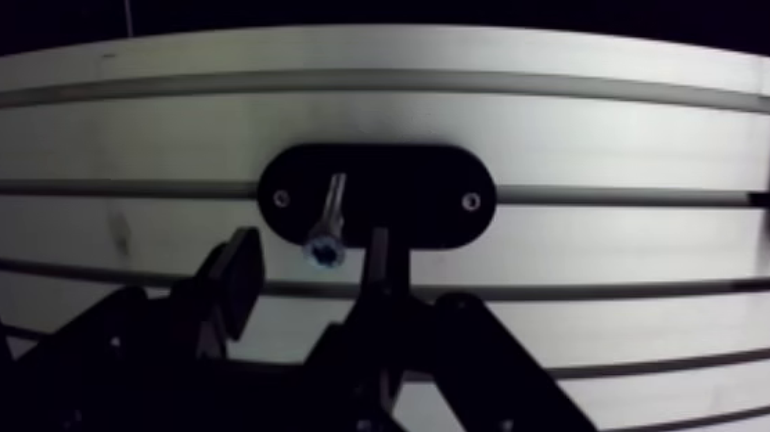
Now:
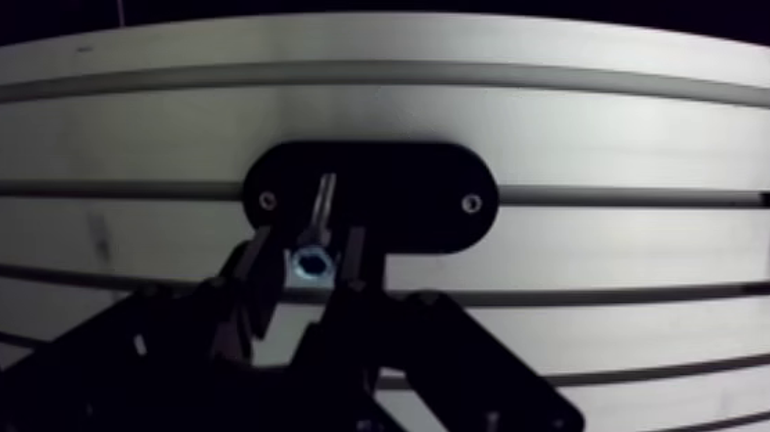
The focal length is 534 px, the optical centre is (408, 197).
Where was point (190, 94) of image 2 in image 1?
[208, 99]
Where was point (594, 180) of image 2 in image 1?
[588, 181]
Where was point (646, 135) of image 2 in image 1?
[636, 138]
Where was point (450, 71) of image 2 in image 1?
[452, 79]
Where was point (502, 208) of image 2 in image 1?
[499, 206]
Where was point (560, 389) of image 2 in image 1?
[560, 384]
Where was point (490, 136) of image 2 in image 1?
[490, 139]
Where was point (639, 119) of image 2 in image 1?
[629, 123]
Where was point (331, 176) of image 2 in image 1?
[341, 176]
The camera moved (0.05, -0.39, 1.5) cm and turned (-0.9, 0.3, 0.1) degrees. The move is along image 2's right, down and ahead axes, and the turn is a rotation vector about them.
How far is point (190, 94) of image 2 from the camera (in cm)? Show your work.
Match in image 1: (208, 99)
Lens distortion: too large to triangulate
Depth by eye: about 20.8 cm
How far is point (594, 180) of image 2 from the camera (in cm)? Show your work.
Match in image 1: (588, 181)
Lens distortion: too large to triangulate
Depth by eye: about 21.8 cm
